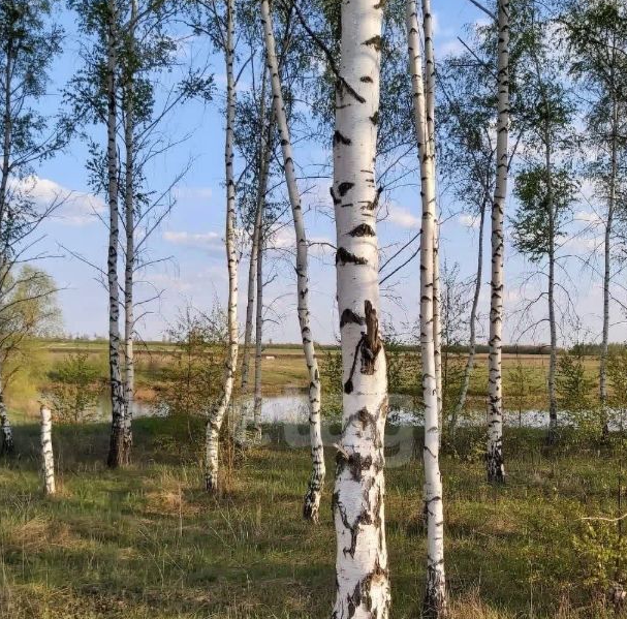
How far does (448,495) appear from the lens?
29.0 feet

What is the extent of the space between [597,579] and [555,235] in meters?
10.8

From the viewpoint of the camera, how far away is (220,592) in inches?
221

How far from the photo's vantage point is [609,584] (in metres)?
4.81

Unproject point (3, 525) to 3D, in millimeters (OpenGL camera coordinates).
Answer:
(-3511, -2447, -7238)

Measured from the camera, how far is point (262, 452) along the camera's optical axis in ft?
42.9

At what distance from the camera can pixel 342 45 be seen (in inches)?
120

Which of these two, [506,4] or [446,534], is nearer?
[446,534]

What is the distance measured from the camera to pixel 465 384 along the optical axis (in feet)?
45.1

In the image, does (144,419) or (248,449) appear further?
(144,419)

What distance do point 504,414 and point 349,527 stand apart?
17.7 m

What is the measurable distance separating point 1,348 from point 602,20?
914 inches

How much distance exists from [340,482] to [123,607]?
3.28 m

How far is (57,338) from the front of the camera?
91.9 ft

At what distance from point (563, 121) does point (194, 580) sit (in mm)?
12473

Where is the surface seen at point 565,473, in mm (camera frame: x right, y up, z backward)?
(4316, -2810, -10539)

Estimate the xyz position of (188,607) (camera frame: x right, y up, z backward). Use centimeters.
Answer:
(-105, -249, -532)

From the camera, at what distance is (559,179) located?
581 inches

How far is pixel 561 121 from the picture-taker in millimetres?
13818

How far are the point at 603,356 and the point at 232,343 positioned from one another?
9.70 m

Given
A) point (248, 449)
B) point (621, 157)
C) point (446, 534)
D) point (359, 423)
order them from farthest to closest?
point (621, 157)
point (248, 449)
point (446, 534)
point (359, 423)

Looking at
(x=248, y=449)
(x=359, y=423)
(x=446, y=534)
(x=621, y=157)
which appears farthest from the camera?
(x=621, y=157)

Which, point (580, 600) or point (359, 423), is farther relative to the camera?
point (580, 600)
